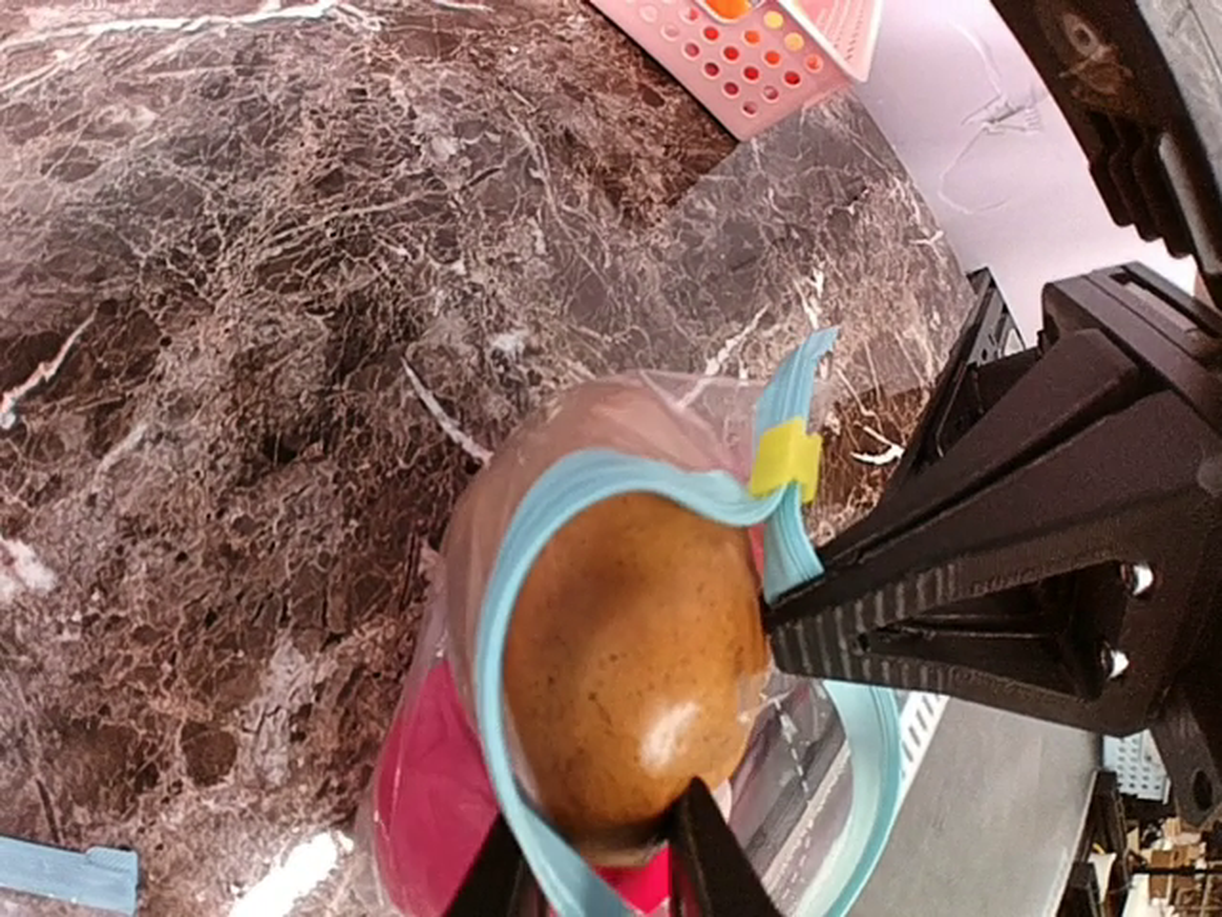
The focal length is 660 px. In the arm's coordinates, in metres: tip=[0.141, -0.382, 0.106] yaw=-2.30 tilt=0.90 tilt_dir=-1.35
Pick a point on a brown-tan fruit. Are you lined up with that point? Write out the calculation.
Brown-tan fruit: pixel (634, 650)
Going straight down, the gripper lands at: (610, 808)
Gap right in the image ≈ -0.007 m (measured in the arm's xy plane; from this camera angle, the point appears right of the landing spot)
Gap up in the image ≈ 0.026 m
Image right, in the arm's axes = (cos(yaw), sin(yaw)) = (cos(-2.30), sin(-2.30)) = (-0.666, -0.746)
Image up, in the arm's axes = (-sin(yaw), cos(yaw)) = (0.746, -0.666)
Move = gap right × image right + gap up × image up = -0.007 × (-0.666, -0.746) + 0.026 × (0.746, -0.666) = (0.024, -0.012) m
New position = tip + move = (0.141, -0.382) + (0.024, -0.012) = (0.165, -0.394) m
Length of the move = √(0.024² + (-0.012)²) = 0.027 m
Lined up (within 0.02 m)? 0.027 ≥ 0.02, so no
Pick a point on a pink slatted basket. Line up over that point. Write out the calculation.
Pink slatted basket: pixel (760, 58)
Going straight down, the gripper lands at: (610, 808)
Gap right in the image ≈ 0.133 m
Gap up in the image ≈ 0.294 m
Image right, in the arm's axes = (cos(yaw), sin(yaw)) = (cos(-2.30), sin(-2.30)) = (-0.666, -0.746)
Image up, in the arm's axes = (-sin(yaw), cos(yaw)) = (0.746, -0.666)
Move = gap right × image right + gap up × image up = 0.133 × (-0.666, -0.746) + 0.294 × (0.746, -0.666) = (0.131, -0.295) m
New position = tip + move = (0.141, -0.382) + (0.131, -0.295) = (0.272, -0.677) m
Length of the move = √(0.131² + (-0.295)²) = 0.323 m
Lined up before the move (within 0.02 m)? 0.323 ≥ 0.02, so no
